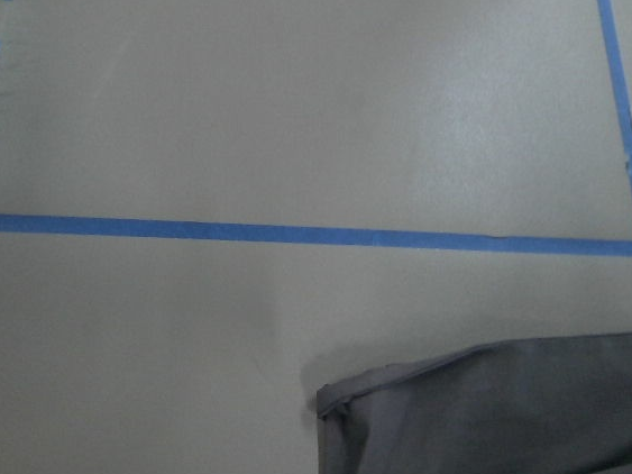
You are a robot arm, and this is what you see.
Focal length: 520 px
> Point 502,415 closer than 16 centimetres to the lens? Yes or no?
no
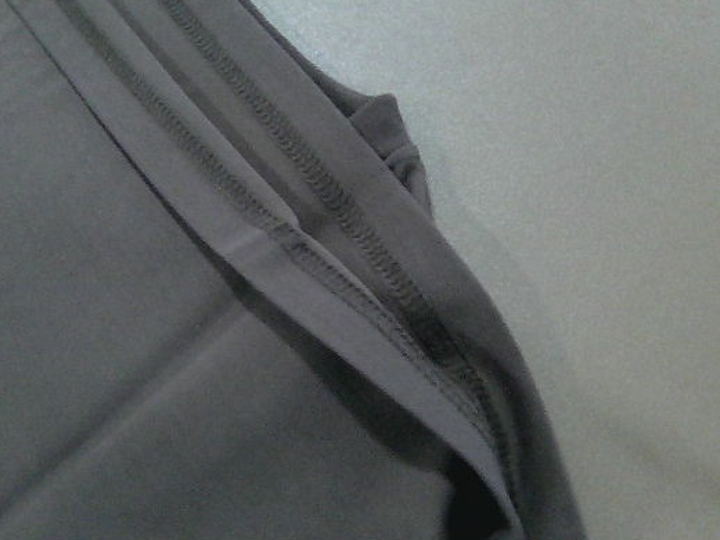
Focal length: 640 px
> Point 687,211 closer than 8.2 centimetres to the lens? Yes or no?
no
